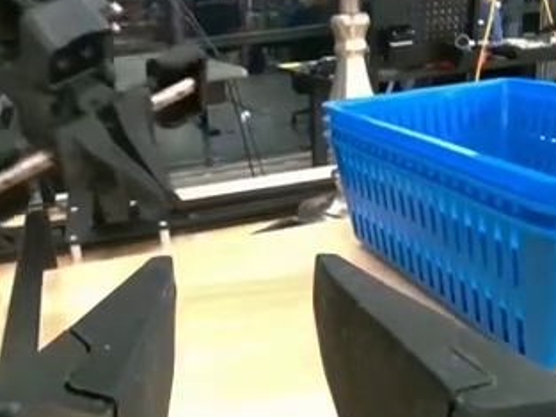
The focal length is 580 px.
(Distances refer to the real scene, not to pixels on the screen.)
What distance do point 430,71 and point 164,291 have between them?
2631 millimetres

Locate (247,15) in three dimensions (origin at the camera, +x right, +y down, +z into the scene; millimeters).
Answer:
(-192, -1207, 3561)

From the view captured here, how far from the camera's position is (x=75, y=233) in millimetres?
674

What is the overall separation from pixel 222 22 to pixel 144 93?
3363 millimetres

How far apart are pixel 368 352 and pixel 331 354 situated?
14 millimetres

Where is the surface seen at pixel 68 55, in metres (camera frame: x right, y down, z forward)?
(-0.130, -0.095, 0.343)

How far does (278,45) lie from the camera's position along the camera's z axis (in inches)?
142.06

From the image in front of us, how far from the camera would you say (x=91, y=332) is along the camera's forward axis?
7.2 cm

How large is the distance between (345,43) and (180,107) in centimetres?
27.7

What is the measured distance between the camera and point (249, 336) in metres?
0.509

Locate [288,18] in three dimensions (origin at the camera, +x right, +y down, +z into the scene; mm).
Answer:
(60, -1190, 3610)

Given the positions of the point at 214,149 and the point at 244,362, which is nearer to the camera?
the point at 244,362

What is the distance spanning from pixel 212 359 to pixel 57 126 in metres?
0.232

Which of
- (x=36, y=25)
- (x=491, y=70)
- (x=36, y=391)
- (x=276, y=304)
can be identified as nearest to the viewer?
(x=36, y=391)

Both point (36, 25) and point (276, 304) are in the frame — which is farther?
point (276, 304)

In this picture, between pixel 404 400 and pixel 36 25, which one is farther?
pixel 36 25

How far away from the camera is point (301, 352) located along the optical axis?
0.488 metres

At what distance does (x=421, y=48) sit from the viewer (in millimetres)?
2517

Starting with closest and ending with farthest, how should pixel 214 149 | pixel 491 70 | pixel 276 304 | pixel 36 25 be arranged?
1. pixel 36 25
2. pixel 276 304
3. pixel 491 70
4. pixel 214 149

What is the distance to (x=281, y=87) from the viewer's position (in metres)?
3.594

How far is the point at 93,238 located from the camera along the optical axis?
0.690 meters

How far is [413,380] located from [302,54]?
372.1 centimetres

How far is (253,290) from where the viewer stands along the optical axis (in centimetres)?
59.2
